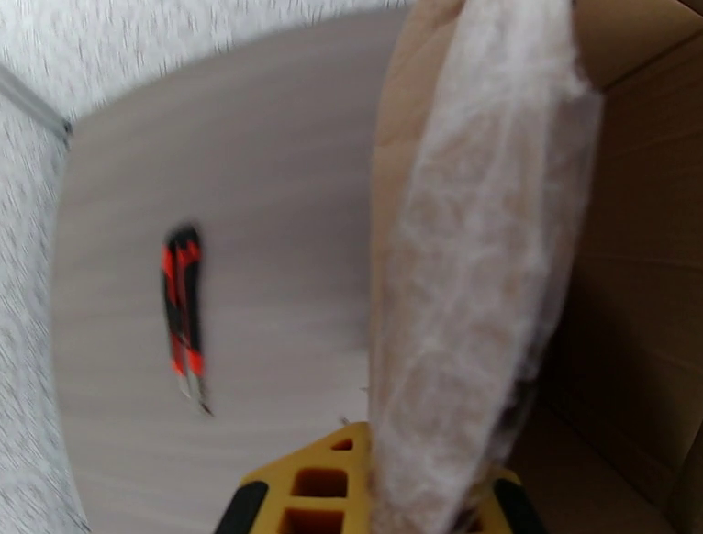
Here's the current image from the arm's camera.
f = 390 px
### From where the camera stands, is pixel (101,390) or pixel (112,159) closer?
Weighing pixel (101,390) against pixel (112,159) for camera distance, the nearer is pixel (101,390).

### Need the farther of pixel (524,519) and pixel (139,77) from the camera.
Of pixel (524,519) and pixel (139,77), the one sitting further away is pixel (139,77).

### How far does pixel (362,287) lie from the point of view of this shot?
Relative to the camera, pixel (362,287) sits at a depth of 0.335 m.

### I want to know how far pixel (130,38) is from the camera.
From the viewpoint of this photo, pixel (130,38) is 0.386 m away.

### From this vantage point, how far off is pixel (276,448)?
Pixel (276,448) is at a depth of 0.315 m.

